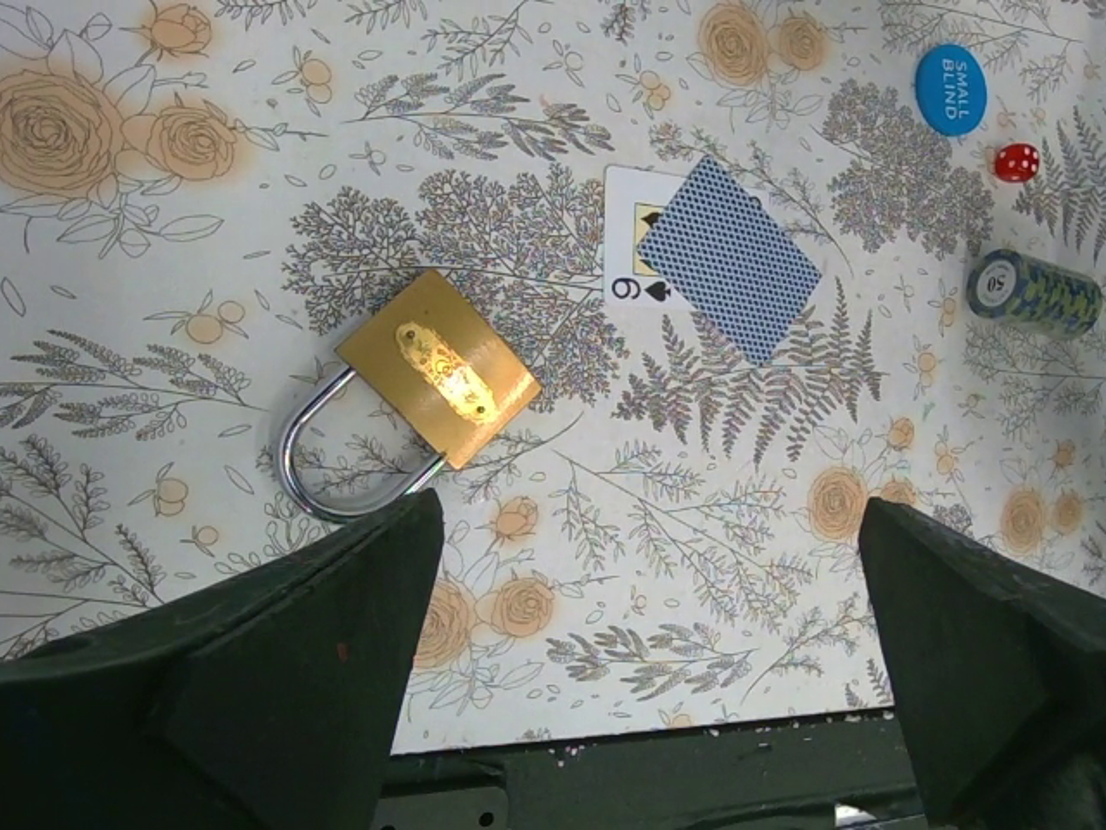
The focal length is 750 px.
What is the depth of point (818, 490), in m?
0.39
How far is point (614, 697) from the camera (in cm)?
34.7
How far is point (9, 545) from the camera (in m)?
0.25
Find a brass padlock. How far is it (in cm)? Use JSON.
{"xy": [429, 353], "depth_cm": 28.7}
